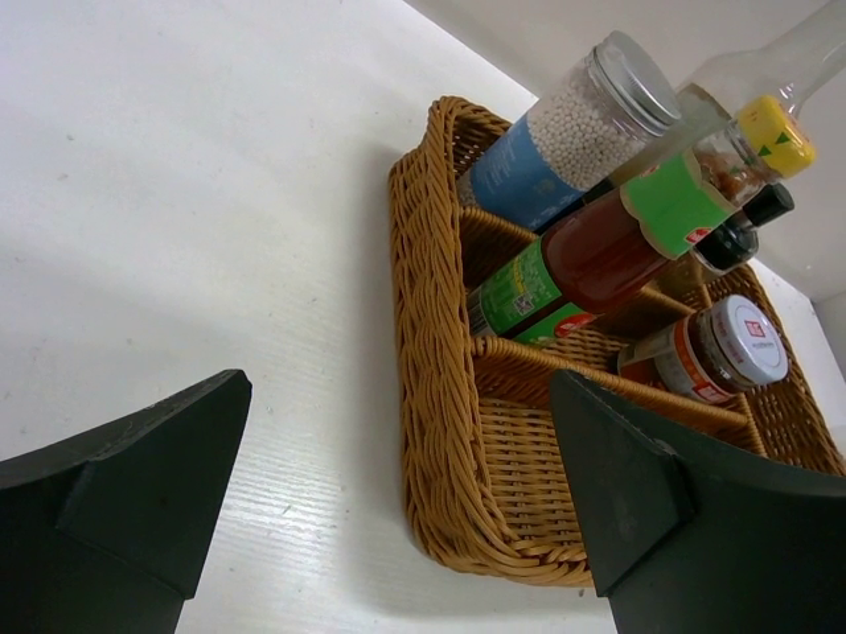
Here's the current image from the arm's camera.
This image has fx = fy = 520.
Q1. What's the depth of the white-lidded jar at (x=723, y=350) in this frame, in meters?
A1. 0.325 m

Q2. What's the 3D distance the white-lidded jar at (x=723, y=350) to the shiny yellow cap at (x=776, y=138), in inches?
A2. 6.8 in

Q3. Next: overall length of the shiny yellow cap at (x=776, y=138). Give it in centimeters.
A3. 3.2 cm

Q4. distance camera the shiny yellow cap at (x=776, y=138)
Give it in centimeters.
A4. 18.9 cm

